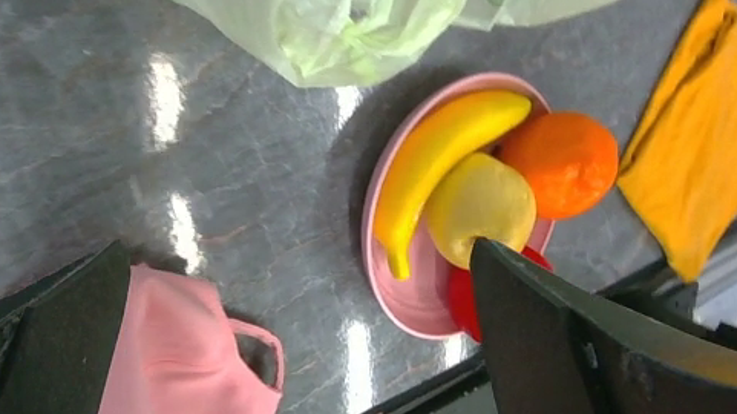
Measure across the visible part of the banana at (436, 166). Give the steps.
Real size ≈ 13.3 cm
Opposite edges: (380, 243), (493, 90)
Size in the image = √((493 − 380)² + (243 − 90)²) = 190 px
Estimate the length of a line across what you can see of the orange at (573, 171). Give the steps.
Real size ≈ 7.4 cm
Opposite edges: (537, 118), (594, 203)
Size in the image = √((594 − 537)² + (203 − 118)²) = 102 px
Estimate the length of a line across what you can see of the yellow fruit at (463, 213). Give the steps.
Real size ≈ 7.1 cm
Opposite edges: (427, 226), (530, 190)
Size in the image = √((530 − 427)² + (226 − 190)²) = 109 px
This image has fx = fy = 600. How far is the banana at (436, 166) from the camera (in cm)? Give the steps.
Distance = focal length × real size / size in the image = 600 × 13.3 / 190 = 42.0 cm
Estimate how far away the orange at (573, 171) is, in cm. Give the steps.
Distance = focal length × real size / size in the image = 600 × 7.4 / 102 = 43.5 cm
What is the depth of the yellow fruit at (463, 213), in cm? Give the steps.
Distance = focal length × real size / size in the image = 600 × 7.1 / 109 = 39.1 cm
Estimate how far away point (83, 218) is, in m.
0.314
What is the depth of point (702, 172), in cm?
64.2
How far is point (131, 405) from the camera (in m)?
0.256
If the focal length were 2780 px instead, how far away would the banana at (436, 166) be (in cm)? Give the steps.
Distance = focal length × real size / size in the image = 2780 × 13.3 / 190 = 194.6 cm
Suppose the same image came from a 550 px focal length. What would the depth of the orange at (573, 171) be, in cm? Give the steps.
Distance = focal length × real size / size in the image = 550 × 7.4 / 102 = 39.9 cm
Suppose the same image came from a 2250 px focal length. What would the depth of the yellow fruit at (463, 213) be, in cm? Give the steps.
Distance = focal length × real size / size in the image = 2250 × 7.1 / 109 = 146.6 cm
